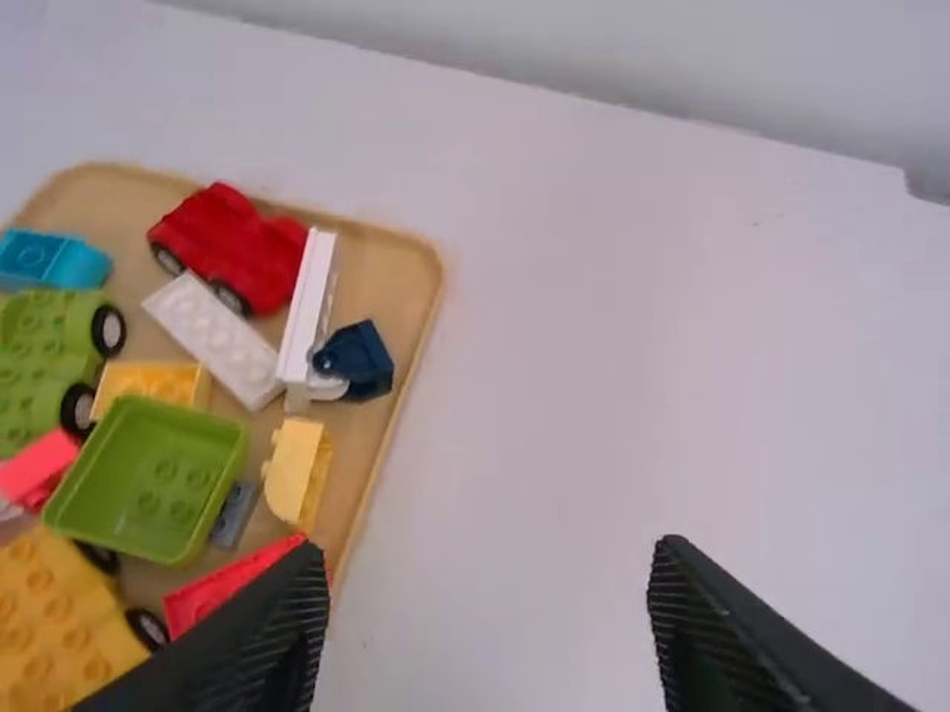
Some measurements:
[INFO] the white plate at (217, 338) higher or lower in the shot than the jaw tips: higher
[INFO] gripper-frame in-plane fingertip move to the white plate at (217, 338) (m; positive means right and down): [-0.149, 0.056]
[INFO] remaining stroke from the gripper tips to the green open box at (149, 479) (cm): 14.6
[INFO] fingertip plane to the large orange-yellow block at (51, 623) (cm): 9.6
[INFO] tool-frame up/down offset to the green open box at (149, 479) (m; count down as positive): 0.095
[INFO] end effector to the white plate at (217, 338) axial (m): 0.221
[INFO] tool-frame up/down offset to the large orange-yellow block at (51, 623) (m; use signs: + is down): 0.130
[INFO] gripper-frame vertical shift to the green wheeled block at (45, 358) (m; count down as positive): 0.056
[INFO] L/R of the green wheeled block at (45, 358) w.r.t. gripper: left
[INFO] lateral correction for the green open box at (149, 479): left
